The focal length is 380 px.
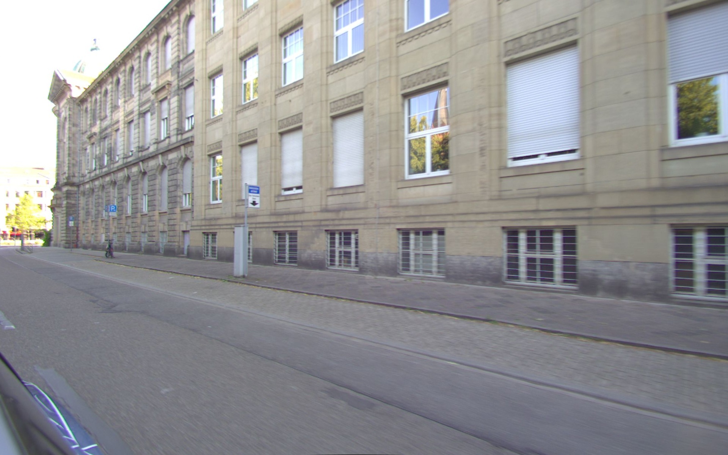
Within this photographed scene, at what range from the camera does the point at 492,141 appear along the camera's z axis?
32.3 ft

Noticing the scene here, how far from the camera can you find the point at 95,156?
36.3 m

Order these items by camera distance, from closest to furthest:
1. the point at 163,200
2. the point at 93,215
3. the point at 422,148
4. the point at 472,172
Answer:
the point at 472,172, the point at 422,148, the point at 163,200, the point at 93,215

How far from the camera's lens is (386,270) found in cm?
1183

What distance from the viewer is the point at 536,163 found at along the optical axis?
9.39 meters

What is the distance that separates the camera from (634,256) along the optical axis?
763 cm

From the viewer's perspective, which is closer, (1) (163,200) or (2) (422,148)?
(2) (422,148)

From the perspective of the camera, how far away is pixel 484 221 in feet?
32.0

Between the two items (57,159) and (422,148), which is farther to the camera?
(57,159)

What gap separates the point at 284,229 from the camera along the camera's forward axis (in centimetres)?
1543

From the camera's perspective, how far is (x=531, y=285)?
911cm

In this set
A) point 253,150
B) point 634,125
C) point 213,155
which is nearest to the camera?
point 634,125

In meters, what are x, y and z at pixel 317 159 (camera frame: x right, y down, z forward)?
(-1.54, -2.44, 14.32)

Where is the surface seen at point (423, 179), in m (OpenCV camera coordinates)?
(1.95, -1.34, 11.28)

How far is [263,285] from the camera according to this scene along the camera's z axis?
11248 millimetres

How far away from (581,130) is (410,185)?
4660mm

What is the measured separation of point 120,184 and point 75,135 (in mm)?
15825

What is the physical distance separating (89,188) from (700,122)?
4462 cm

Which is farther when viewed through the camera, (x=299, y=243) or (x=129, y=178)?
(x=129, y=178)

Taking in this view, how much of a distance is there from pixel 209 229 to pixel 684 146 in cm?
1892

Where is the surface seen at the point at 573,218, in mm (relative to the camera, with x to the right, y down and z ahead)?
(4783, -167, 8393)

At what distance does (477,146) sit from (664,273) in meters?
4.86

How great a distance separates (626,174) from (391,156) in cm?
622
